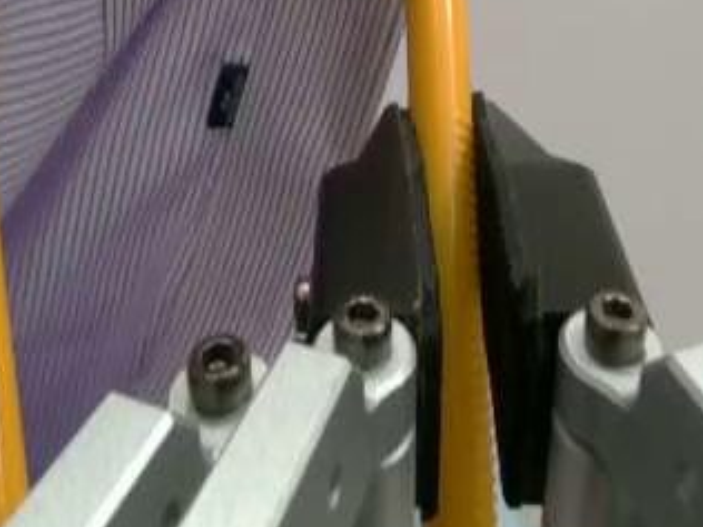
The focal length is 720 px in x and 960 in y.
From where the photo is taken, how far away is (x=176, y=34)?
189 mm

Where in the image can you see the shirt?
[3,5]

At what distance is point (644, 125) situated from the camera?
55.1 cm

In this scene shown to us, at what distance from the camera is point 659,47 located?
21.59 inches

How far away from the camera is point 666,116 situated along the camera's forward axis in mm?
548

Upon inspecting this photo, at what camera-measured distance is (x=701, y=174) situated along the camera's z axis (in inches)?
21.40

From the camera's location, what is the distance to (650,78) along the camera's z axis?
0.550m

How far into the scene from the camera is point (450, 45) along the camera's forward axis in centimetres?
13.8
